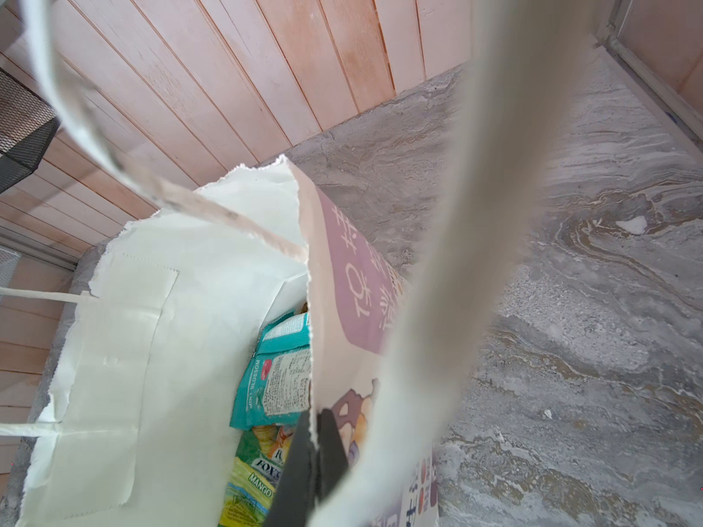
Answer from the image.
Range to the teal pouch at pixel (278, 369) in cm? Number only.
=> 24.0
In three-dimensional space, how far apart are the teal pouch at pixel (278, 369) and the surface at (635, 275) in cm? Number only.
=> 34.2
In this photo, does the mango pouch at pixel (255, 474) lie less than 10 centimeters from the point the shot was taken from?
=> Nope.
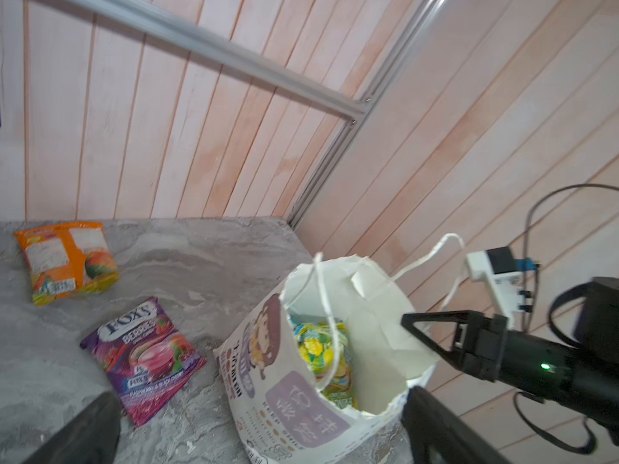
Range to the surface at (352, 204) in cm? Number only.
=> 85.5
In three-dimensional space, how far apart are the surface at (352, 204) and the orange pouch at pixel (64, 262) in cm? Number only.
=> 68.6
In this photo, does the orange pouch at pixel (64, 262) lie less than 90 centimeters from the point the shot was taken from?
=> Yep.
